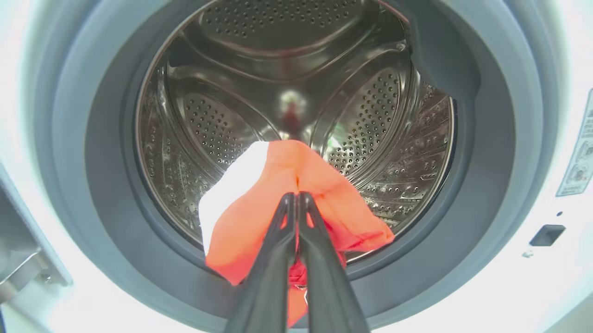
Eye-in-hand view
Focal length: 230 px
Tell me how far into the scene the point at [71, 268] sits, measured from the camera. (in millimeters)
159 millimetres
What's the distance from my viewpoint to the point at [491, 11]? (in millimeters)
94 millimetres
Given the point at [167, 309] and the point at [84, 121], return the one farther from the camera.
The point at [167, 309]
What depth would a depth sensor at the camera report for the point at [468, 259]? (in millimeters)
167 millimetres
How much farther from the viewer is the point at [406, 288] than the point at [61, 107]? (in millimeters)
93 millimetres
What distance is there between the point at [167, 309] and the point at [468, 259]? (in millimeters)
259 millimetres
